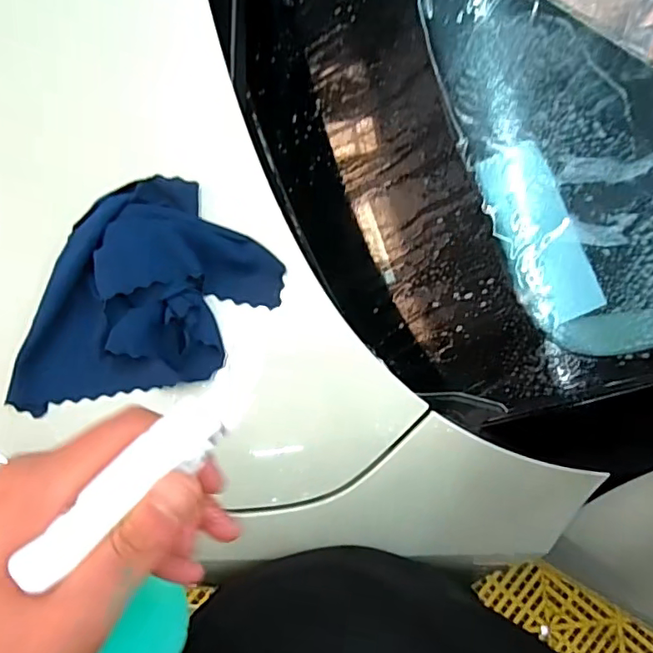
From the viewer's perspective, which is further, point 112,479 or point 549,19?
point 549,19

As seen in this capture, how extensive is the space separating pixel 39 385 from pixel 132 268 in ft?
0.387

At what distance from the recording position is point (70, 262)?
1.491ft

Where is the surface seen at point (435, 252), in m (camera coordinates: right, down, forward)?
(0.088, -0.056, 0.461)

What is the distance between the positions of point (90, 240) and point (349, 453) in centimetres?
26.4

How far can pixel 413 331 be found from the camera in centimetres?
47.4

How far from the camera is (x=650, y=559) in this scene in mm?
590

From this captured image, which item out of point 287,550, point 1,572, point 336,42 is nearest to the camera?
point 1,572

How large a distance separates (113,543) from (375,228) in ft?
1.187

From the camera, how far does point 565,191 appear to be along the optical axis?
0.406 metres

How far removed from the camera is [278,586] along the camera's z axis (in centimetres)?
42.7

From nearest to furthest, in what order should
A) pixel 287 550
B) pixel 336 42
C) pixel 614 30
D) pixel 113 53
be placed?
pixel 614 30 < pixel 287 550 < pixel 336 42 < pixel 113 53

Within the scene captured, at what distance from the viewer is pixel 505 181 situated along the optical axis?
1.392 feet

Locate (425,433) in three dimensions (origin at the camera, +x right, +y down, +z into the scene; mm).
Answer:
(80, 88, 442)

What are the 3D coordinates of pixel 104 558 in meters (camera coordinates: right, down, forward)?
(-0.075, 0.079, 0.184)

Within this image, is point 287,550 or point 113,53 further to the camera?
point 113,53

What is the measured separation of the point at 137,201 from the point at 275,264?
11.8 cm

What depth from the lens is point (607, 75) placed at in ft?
1.285

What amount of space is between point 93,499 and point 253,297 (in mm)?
281

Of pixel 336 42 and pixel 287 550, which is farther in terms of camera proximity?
pixel 336 42

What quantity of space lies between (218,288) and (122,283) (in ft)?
0.237

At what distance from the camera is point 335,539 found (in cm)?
44.6

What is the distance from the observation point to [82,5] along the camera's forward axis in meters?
1.987
